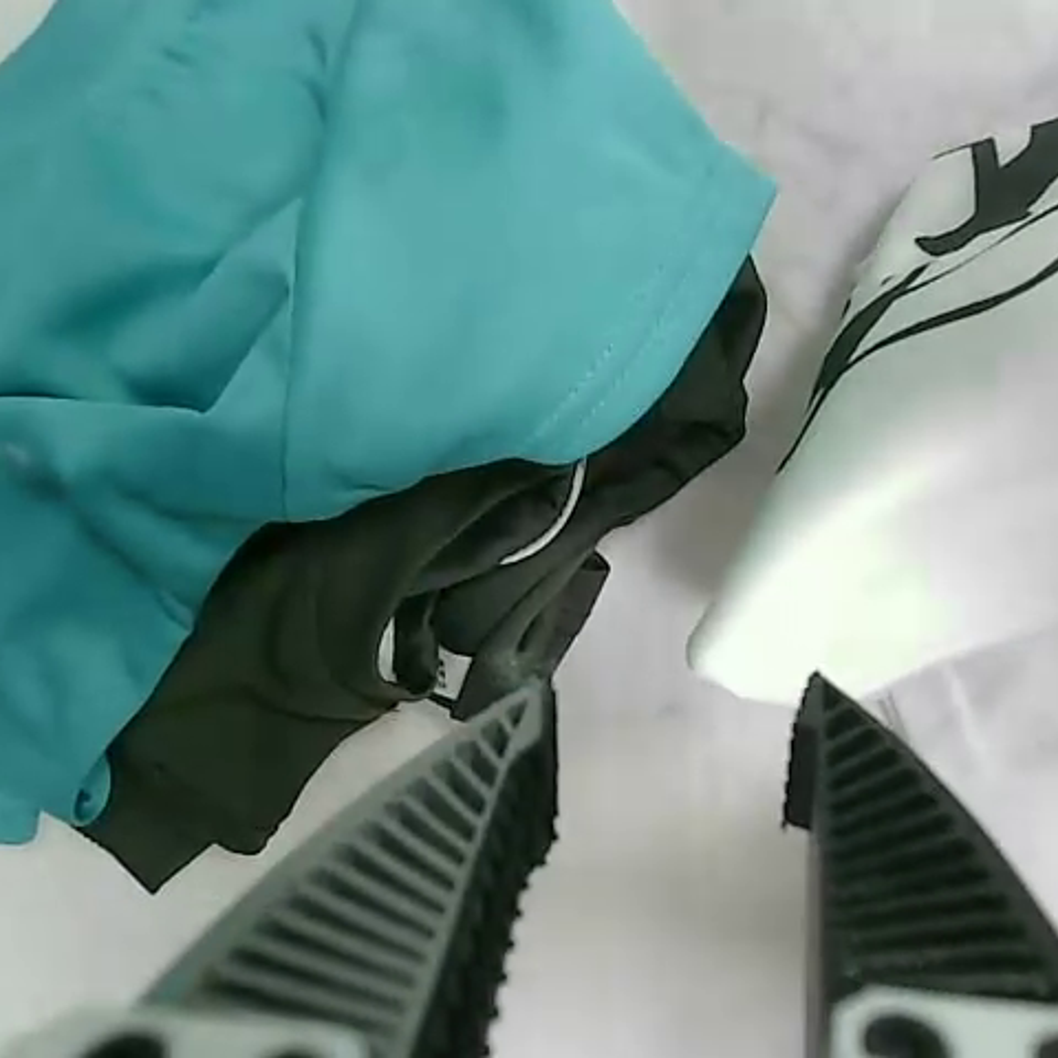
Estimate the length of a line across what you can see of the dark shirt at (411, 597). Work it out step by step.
True span ≈ 19.2 cm
Edges: (110, 781), (746, 394)
Span in pixels = sqrt((746 - 110)^2 + (781 - 394)^2) = 744 px
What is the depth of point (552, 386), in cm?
19.1
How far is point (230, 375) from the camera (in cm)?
19.6
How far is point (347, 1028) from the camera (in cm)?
7.8
